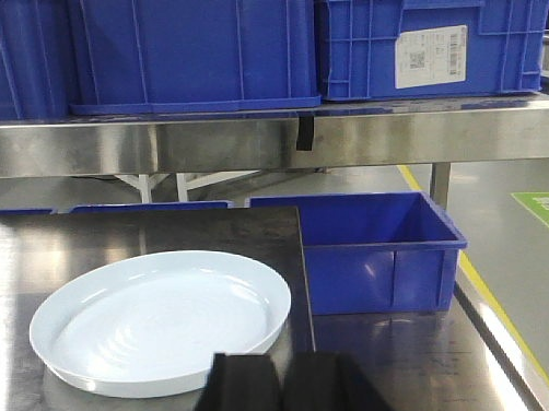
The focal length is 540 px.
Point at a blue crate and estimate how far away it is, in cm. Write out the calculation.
Location: (432, 82)
Endpoints: (318, 50), (540, 50)
Size in pixels = 540 − 318 = 222 px
True size ≈ 30.5 cm
Distance = focal length × true size ÷ size in pixels = 540 × 30.5 ÷ 222 = 74.2 cm
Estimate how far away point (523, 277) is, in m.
1.803
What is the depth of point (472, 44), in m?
0.747
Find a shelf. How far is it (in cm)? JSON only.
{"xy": [258, 131], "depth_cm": 59.3}
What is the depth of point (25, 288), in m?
0.469
